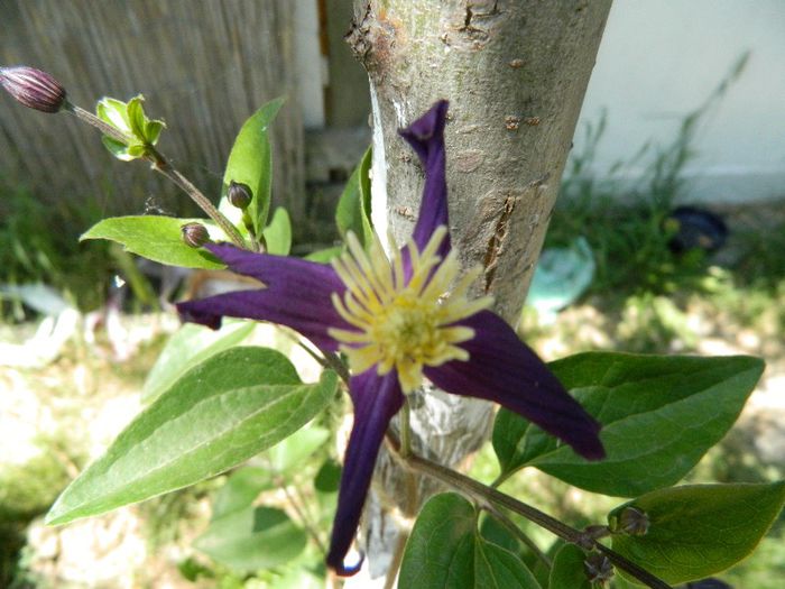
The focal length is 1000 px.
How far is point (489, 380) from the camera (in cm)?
17.1
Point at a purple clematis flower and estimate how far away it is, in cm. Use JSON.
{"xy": [399, 333], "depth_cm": 17.3}
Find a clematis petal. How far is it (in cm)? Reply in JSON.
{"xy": [361, 458], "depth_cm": 16.6}
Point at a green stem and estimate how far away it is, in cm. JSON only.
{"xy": [528, 513], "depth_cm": 19.2}
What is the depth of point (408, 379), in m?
0.171
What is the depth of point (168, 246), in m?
0.203
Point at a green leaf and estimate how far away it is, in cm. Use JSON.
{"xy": [199, 431], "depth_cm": 19.2}
